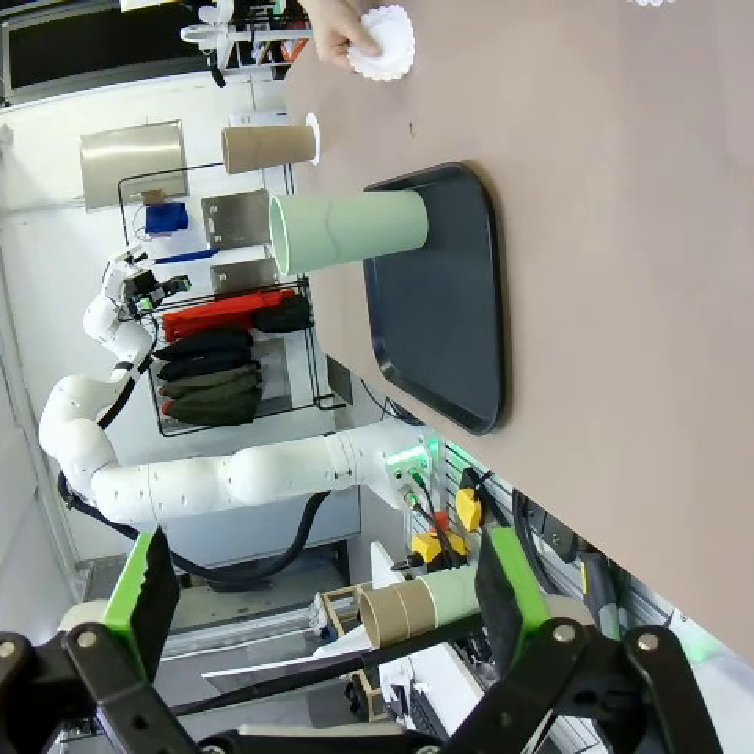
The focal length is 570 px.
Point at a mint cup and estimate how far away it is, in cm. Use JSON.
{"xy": [318, 231], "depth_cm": 54.3}
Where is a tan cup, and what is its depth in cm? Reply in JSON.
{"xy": [255, 148], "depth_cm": 89.7}
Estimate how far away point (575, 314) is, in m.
0.38
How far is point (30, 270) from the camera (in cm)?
389.3
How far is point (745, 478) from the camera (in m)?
0.25
